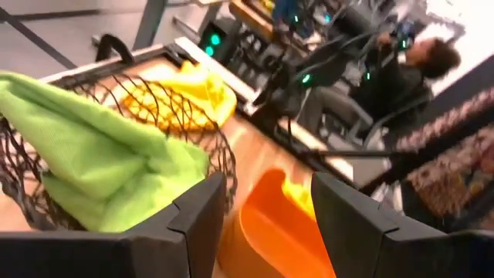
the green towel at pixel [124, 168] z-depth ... 343mm
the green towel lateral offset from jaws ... Left by 182mm
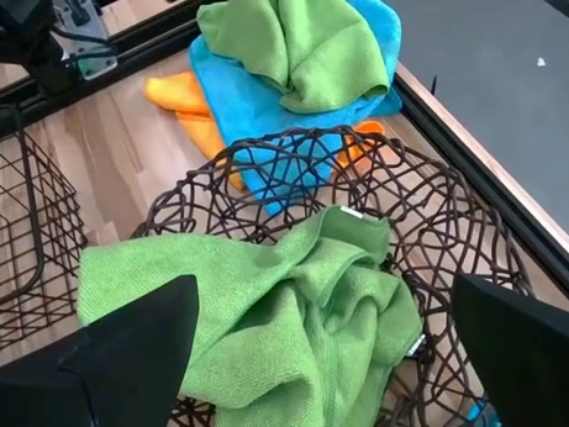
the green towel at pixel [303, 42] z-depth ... 470mm
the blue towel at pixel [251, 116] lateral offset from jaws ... Left by 60mm
